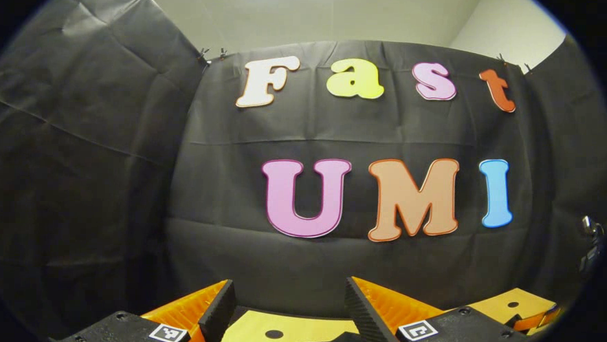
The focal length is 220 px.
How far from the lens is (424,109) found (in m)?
0.726

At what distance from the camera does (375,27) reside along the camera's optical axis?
1.720 meters

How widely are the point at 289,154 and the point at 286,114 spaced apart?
19.9 cm

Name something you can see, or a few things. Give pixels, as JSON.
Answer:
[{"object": "small clamp-like fitting", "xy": [590, 232]}]

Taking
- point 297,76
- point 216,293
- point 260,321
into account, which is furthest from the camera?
point 297,76

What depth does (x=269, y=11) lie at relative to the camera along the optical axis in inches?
65.10

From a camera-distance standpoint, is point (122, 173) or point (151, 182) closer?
point (122, 173)

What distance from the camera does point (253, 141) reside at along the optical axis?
2.782 feet

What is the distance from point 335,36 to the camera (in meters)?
1.995

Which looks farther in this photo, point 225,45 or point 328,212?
point 225,45

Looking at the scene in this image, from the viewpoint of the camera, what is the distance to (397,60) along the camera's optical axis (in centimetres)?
81.2

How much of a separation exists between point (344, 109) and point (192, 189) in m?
0.710

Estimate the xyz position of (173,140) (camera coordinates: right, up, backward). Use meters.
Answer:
(-0.574, 0.161, -0.837)

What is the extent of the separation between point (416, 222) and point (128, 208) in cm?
97.4

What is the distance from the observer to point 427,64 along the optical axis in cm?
77.1

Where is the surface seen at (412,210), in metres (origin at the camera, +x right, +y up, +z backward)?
(0.357, -0.145, -0.641)

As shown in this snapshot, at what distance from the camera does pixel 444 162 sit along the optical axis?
2.137 feet

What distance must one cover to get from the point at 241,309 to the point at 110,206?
0.600 meters
